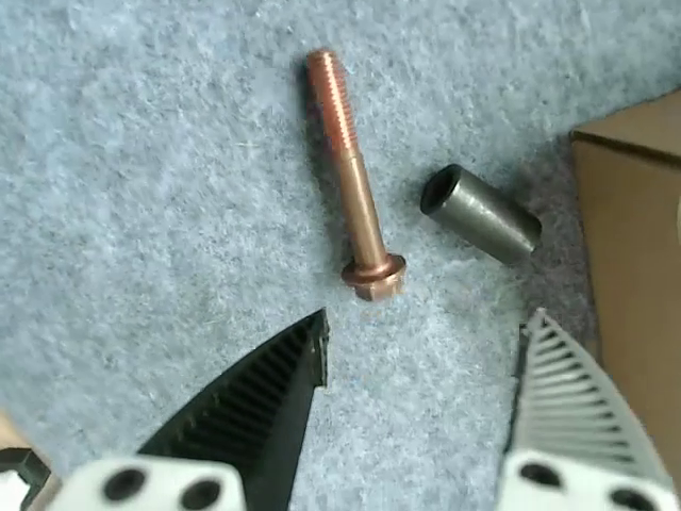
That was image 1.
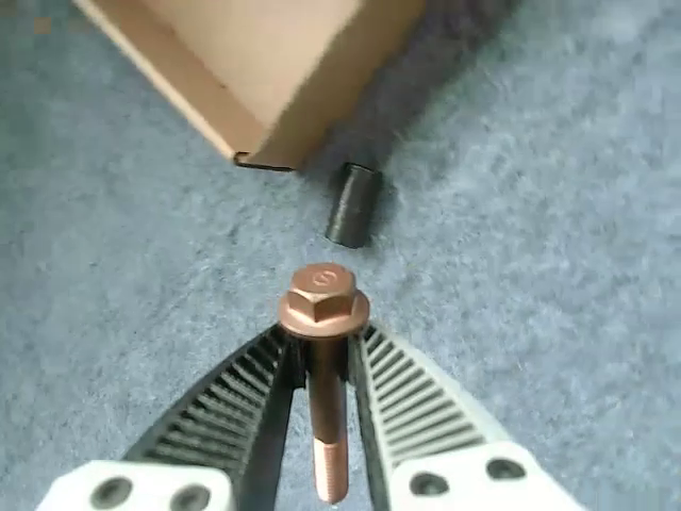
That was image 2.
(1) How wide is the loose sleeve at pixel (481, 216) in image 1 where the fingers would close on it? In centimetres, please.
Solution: 1.7 cm wide.
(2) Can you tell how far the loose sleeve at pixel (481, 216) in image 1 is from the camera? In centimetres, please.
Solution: That's 14.2 cm.
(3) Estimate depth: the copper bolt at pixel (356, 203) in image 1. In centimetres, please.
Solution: The depth is 14.3 cm.
